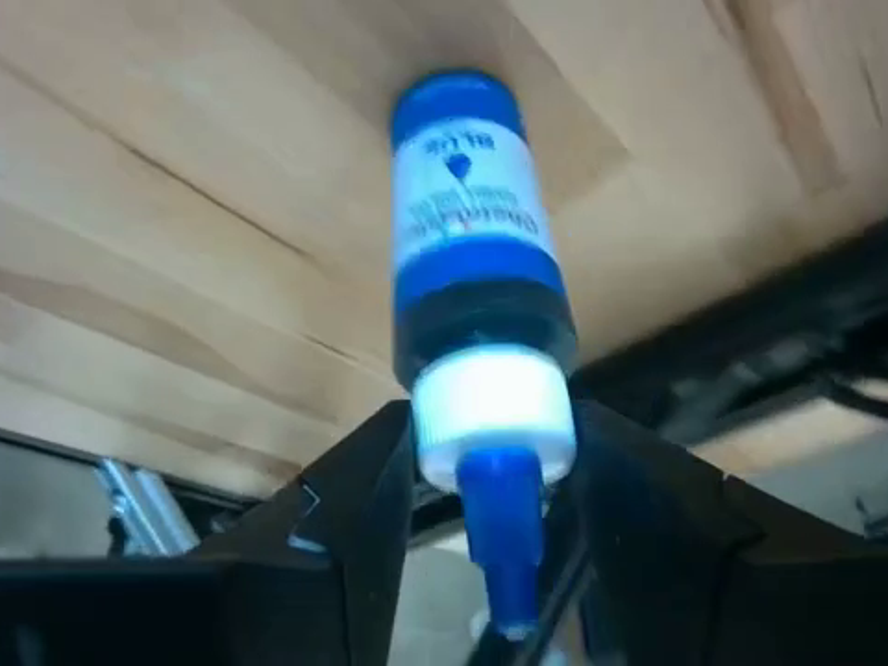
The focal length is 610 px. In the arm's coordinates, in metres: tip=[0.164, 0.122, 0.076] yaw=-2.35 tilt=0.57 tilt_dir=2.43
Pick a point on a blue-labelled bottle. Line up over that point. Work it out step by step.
Blue-labelled bottle: at (483, 348)
Going straight down, the gripper lands at: (471, 132)
Gap right in the picture: about -0.005 m
Gap up in the picture: about 0.021 m, after correcting for the viewing angle (in raw pixels, the point is below the landing spot)
Picture right, in the arm's axes = (cos(yaw), sin(yaw)) = (cos(-2.35), sin(-2.35)) = (-0.703, -0.711)
Picture up, in the arm's axes = (-sin(yaw), cos(yaw)) = (0.711, -0.703)
Move = gap right * picture right + gap up * picture up = -0.005 * (-0.703, -0.711) + 0.021 * (0.711, -0.703) = (0.018, -0.011) m
New position = tip + move = (0.164, 0.122) + (0.018, -0.011) = (0.182, 0.111) m
Length of the move = sqrt(0.018^2 + (-0.011)^2) = 0.021 m
Lined up before the move (within 0.02 m)? 0.021 >= 0.02, so no
